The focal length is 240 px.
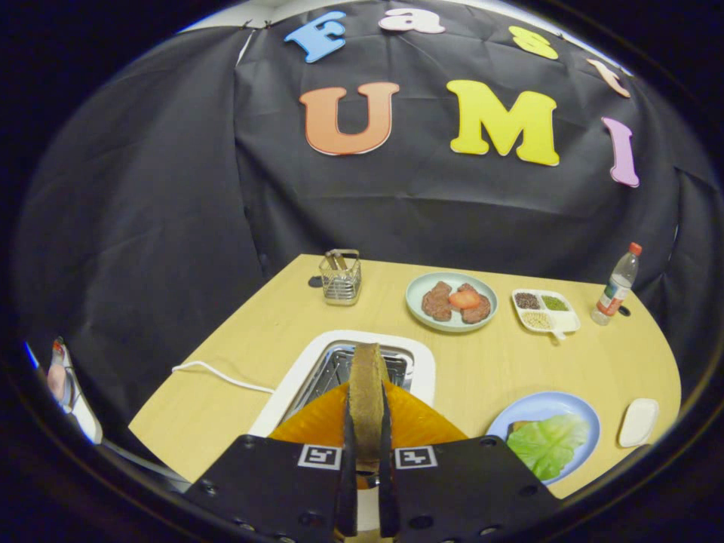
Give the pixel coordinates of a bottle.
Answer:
(617, 285)

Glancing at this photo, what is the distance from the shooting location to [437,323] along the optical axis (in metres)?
0.424

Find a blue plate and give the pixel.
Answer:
[570,403]

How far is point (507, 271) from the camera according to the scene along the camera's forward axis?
0.711 metres

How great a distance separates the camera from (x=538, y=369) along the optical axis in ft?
0.991

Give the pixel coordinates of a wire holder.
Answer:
[340, 278]

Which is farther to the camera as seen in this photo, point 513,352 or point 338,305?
point 338,305

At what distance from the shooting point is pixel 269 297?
0.581m

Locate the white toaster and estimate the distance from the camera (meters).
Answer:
[295, 377], 0.175 meters

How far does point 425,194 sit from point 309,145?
409 mm

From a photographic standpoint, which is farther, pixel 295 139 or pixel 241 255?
pixel 241 255

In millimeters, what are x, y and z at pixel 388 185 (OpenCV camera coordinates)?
(77, -294, 684)

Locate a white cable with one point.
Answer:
(219, 374)

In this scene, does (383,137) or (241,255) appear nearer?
(383,137)

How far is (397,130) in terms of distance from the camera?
59.3 centimetres

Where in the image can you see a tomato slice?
[468,300]

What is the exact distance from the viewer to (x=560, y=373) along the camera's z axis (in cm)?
27.6

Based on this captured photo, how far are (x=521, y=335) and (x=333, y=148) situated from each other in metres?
0.755

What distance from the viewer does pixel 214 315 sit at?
71.8 cm

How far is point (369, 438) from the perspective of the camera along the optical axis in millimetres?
77

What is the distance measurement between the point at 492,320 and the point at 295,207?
696mm

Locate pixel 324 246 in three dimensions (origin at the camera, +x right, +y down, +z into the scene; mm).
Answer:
(-130, -97, 833)

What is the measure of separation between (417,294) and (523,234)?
1.455 ft
